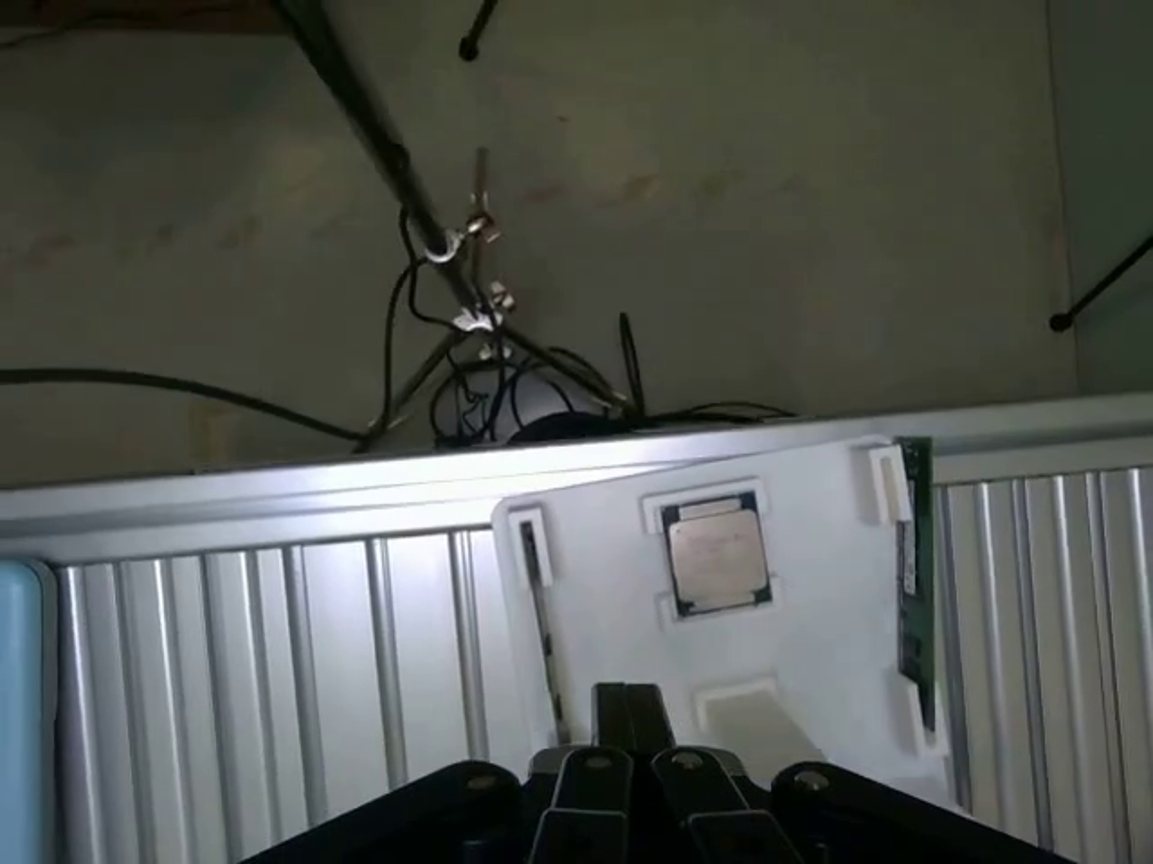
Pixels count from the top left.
The width of the processor chip is 43 mm.
Seen from the camera, the processor chip lies at a depth of 323 mm.
